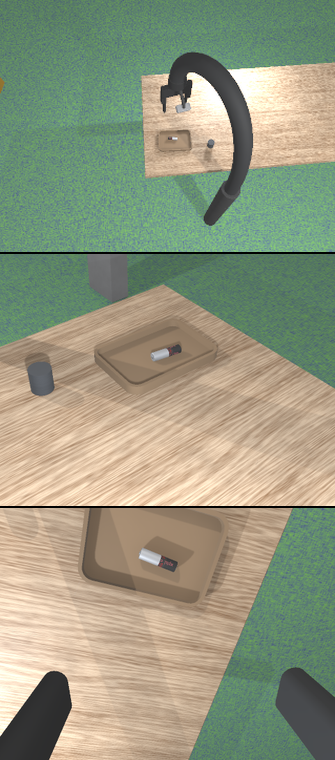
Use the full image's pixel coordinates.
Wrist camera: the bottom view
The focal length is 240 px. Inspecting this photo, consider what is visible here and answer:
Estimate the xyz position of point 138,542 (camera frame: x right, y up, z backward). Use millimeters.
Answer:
(-37, 119, -301)

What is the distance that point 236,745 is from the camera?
148.3cm

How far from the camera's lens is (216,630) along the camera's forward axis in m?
0.373

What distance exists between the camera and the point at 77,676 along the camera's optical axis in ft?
1.261

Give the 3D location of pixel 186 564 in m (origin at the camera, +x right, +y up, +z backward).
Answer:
(0.025, 0.095, -0.320)

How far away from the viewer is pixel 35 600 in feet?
1.053

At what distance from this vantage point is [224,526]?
293 millimetres

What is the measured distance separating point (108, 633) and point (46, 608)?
97mm

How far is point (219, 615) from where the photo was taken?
0.362 metres

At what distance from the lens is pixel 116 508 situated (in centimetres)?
28.1

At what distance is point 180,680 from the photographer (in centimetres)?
40.8

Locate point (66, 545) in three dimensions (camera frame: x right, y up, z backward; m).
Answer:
(-0.133, 0.115, -0.294)

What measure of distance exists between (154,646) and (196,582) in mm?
116

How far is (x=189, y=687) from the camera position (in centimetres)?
41.7
